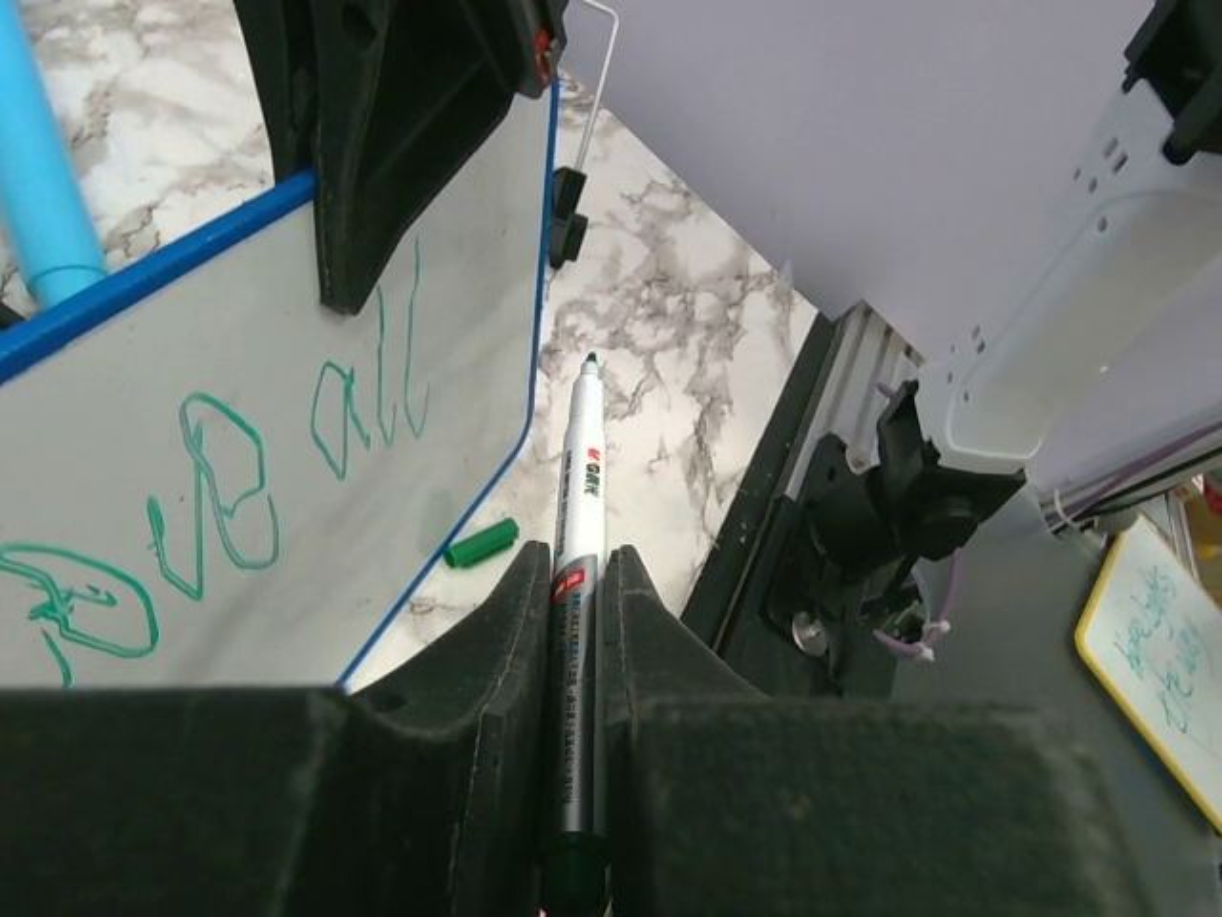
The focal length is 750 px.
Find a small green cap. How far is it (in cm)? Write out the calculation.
Position in the image: (493, 539)
Endpoints: (446, 563), (518, 528)
Size in pixels = √((518 - 446)² + (563 - 528)²) = 80 px
Actual size ≈ 4.2 cm
Distance = focal length × actual size / size in pixels = 750 × 4.2 / 80 = 39.4 cm
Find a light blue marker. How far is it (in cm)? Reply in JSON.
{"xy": [44, 214], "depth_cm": 31.0}
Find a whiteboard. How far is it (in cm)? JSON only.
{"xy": [243, 467], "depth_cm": 20.3}
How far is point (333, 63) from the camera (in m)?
0.166
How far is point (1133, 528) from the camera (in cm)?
83.2
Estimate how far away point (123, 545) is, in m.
0.172
